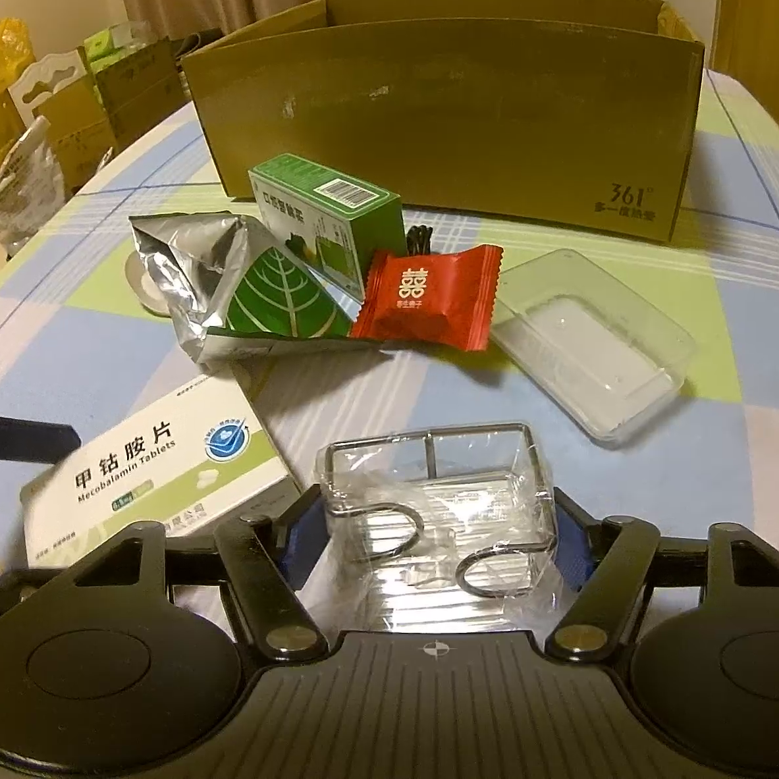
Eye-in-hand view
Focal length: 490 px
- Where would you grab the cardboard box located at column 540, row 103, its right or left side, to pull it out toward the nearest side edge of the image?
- right
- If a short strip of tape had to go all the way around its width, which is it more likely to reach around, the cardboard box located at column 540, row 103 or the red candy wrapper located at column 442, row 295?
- the red candy wrapper
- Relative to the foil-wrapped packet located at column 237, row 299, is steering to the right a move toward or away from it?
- away from
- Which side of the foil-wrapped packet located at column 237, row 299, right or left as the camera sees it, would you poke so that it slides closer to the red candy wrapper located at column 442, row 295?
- left
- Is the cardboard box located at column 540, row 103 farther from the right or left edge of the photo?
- left
